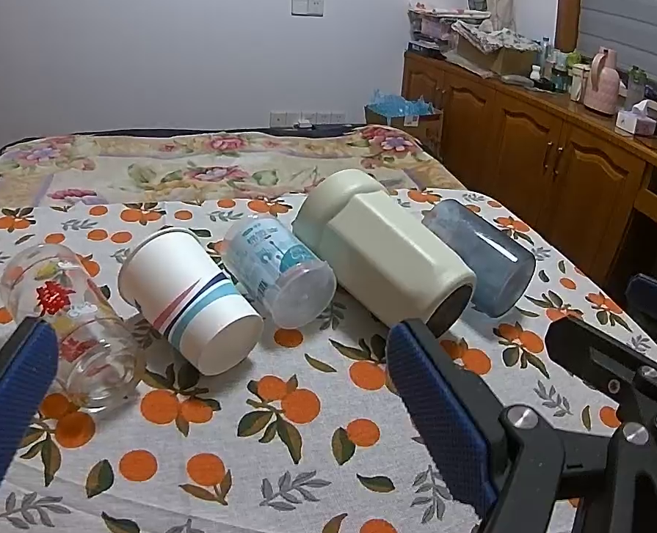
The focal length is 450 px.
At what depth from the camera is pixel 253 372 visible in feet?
0.955

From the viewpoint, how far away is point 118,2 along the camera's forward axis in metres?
1.649

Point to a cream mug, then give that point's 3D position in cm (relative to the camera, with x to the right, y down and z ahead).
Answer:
(382, 259), at (3.8, -0.4, 31.4)

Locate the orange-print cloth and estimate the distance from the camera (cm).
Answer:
(228, 483), 22.0 cm

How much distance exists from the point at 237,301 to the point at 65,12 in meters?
2.089

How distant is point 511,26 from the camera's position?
6.445 feet

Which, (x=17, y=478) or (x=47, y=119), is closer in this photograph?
(x=17, y=478)

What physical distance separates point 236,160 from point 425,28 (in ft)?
4.873

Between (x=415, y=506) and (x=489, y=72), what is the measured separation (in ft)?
6.334

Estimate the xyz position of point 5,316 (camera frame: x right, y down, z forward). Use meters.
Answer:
(-0.239, 0.047, 0.277)

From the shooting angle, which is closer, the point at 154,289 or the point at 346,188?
the point at 154,289

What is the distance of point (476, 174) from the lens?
6.332ft

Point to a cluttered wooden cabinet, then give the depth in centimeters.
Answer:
(559, 146), 146.8 centimeters

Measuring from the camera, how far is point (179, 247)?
28.6 cm

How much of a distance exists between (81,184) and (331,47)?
64.17 inches

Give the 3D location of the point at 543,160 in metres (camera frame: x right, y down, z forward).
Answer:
(0.836, -0.359, 1.547)

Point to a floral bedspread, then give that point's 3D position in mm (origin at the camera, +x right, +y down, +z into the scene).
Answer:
[213, 168], at (-317, -273, 1207)

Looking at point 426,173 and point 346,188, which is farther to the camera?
point 426,173

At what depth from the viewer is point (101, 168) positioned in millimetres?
1093

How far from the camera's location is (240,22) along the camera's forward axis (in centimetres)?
192.3

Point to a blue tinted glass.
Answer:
(485, 256)

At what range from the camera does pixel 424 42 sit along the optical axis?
2156 millimetres
